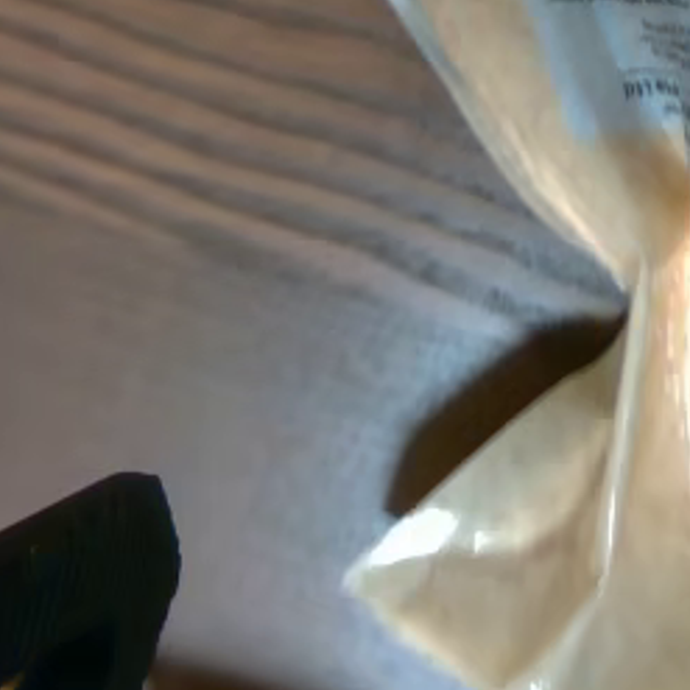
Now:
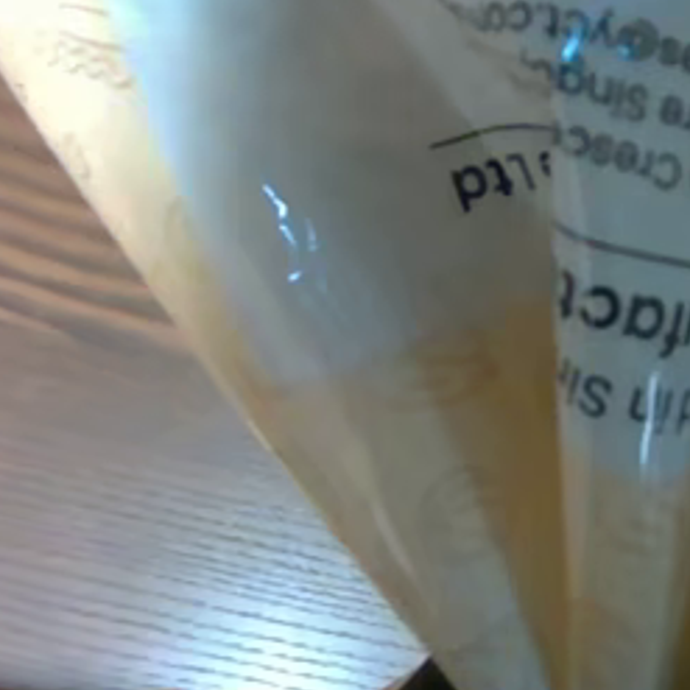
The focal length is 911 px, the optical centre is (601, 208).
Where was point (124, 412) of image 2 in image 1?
[275, 355]
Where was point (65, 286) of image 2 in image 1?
[177, 172]
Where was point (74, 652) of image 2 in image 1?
on the gripper
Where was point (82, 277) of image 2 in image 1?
[199, 161]
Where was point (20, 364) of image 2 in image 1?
[132, 281]
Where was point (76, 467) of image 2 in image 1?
[221, 423]
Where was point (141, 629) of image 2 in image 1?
on the gripper
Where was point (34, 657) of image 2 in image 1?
on the gripper
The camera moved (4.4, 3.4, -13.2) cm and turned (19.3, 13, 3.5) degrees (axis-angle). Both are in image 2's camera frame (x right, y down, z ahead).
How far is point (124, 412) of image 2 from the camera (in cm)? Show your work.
Match in image 1: (275, 355)
Lens distortion: small
Corrected for the turn = (275, 355) rotated by (-19.3, -13, -3.5) degrees = (-30, 782)
Parallax in y = 782 - 412 = 370 px
Pixels from centre = 782 - 208 = 574 px
Depth = (focal length * move down - pixels from centre * move ahead) / parallax = (911 * 3.4 - 574 * (-13.2)) / 370 = (3097.4 - (-7576.8)) / 370 = 10674.2 / 370 = 28.8 cm
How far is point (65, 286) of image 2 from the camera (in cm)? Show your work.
Match in image 1: (177, 172)
Lens distortion: small
Corrected for the turn = (177, 172) rotated by (-19.3, -13, -3.5) degrees = (-136, 548)
Parallax in y = 548 - 286 = 262 px
Pixels from centre = 548 - 208 = 340 px
Depth = (focal length * move down - pixels from centre * move ahead) / parallax = (911 * 3.4 - 340 * (-13.2)) / 262 = (3097.4 - (-4488)) / 262 = 7585.4 / 262 = 29.0 cm
